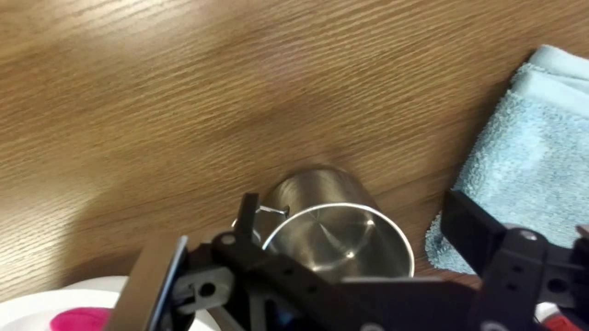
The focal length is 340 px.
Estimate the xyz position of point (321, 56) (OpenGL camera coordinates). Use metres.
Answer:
(0.016, 0.072, -0.220)

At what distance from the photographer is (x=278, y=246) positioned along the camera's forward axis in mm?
243

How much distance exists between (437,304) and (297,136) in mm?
164

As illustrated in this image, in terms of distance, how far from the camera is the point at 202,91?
0.222m

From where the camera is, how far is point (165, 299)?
86 mm

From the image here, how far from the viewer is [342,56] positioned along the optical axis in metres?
0.221

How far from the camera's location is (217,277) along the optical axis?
111 millimetres

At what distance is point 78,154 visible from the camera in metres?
0.230

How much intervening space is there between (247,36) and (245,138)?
67mm

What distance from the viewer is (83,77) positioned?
21.4cm

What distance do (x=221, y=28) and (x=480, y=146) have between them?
187 millimetres

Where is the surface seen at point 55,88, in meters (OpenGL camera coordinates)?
(-0.153, 0.050, -0.214)

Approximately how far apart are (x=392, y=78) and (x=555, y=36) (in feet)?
0.367

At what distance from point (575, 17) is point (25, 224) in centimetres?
40.5

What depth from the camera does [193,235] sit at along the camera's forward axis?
0.841 feet

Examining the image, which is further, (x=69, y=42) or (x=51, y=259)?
(x=51, y=259)

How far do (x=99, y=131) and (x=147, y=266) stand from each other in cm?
16.3

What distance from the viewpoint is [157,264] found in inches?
3.90

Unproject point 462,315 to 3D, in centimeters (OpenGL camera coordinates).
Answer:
(4.1, -3.6, -8.2)
